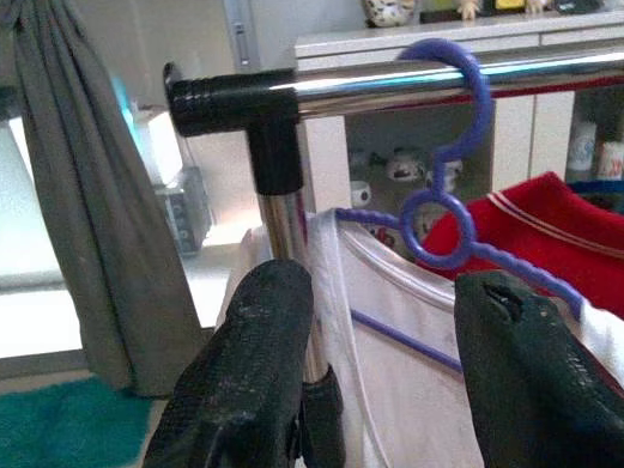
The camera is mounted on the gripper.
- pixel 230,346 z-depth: 0.070 m
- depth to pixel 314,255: 0.299 m
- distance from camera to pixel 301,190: 0.221 m
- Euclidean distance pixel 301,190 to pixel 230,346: 0.155 m
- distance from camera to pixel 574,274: 0.288 m
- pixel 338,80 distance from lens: 0.190 m
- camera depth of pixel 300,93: 0.190 m
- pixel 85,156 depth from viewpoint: 1.069 m
